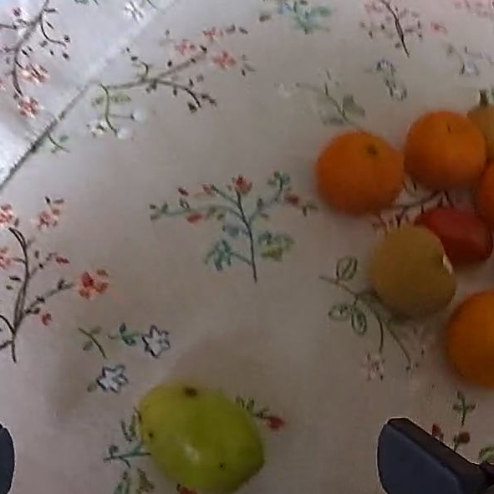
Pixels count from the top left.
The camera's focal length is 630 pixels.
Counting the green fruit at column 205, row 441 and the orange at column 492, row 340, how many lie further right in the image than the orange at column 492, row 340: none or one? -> none
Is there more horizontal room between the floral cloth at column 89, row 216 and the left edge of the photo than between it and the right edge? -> no
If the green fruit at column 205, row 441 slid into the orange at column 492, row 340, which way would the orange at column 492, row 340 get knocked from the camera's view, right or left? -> right
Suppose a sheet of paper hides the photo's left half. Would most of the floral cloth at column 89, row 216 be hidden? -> yes
